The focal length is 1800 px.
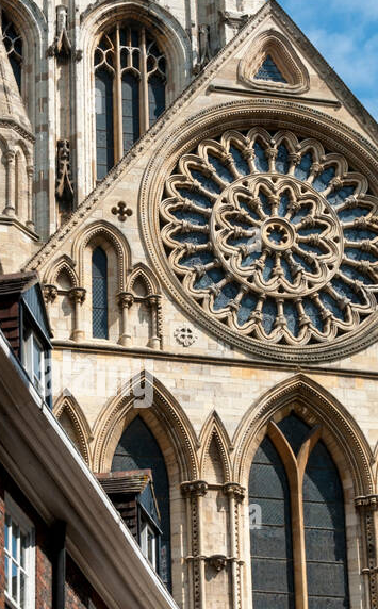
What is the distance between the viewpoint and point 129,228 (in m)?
29.9

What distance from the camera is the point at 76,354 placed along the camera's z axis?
92.3ft

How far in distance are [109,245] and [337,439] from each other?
4930mm

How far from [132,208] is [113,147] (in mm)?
18816

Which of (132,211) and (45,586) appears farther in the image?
(132,211)

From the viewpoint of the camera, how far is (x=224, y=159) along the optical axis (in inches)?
1237

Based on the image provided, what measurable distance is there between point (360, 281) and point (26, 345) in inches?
554

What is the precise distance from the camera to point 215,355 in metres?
28.8

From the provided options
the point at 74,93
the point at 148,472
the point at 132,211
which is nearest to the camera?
the point at 148,472

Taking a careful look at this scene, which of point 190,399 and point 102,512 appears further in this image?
point 190,399

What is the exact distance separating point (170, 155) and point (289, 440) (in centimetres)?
549

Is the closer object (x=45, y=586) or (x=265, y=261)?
(x=45, y=586)

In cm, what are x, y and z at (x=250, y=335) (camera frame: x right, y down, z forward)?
(100, 51, 2930)

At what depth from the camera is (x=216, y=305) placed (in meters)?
29.8

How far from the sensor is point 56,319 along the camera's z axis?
93.5ft

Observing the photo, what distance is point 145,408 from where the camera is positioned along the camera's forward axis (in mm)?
28082

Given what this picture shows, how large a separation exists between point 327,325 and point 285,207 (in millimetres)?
2498

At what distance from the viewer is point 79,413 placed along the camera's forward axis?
90.0 feet

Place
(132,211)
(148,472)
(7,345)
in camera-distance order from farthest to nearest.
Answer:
(132,211) > (148,472) > (7,345)

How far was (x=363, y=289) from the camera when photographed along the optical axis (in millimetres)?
30517

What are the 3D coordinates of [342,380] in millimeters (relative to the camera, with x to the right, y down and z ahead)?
(2475, 1233, 29151)

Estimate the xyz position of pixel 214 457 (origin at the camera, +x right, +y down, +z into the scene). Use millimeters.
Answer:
(401, 2376, 27913)

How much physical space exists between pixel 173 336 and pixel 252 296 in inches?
74.7
